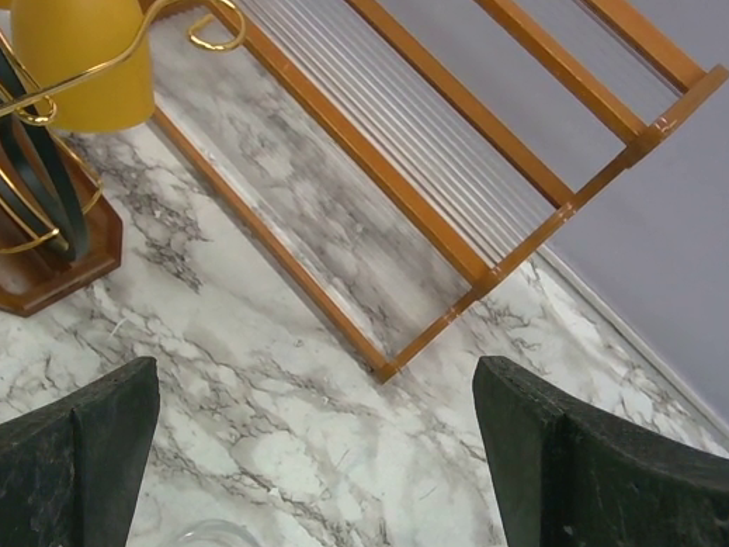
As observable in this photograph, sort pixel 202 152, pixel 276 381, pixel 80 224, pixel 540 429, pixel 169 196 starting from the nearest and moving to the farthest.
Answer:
1. pixel 540 429
2. pixel 80 224
3. pixel 276 381
4. pixel 169 196
5. pixel 202 152

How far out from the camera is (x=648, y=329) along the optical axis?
2.119ft

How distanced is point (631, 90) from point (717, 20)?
137 millimetres

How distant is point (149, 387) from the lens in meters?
0.137

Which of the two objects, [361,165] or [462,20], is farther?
[462,20]

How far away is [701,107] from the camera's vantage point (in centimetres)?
49.6

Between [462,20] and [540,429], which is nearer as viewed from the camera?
[540,429]

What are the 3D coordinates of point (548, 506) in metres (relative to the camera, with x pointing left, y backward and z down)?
(-0.033, -0.099, 0.042)

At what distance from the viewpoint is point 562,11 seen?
40.3 cm

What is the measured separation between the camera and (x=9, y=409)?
40.8 centimetres

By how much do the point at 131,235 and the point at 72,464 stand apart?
44.9 centimetres

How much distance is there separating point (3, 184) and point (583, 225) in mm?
579

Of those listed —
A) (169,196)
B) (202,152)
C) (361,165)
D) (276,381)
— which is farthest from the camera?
(202,152)

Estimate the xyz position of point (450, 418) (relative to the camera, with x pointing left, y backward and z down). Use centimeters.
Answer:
(-8.1, -52.4, 13.8)

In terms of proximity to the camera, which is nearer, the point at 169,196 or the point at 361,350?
the point at 361,350

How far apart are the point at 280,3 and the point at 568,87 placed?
336 millimetres

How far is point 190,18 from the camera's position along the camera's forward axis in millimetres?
655

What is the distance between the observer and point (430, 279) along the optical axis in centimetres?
59.0

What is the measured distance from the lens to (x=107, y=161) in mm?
535

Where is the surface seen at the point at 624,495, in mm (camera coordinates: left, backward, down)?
(-35, -74, 30)

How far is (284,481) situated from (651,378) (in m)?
0.431

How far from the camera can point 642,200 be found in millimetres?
572

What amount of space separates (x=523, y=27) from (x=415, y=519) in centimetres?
38.3
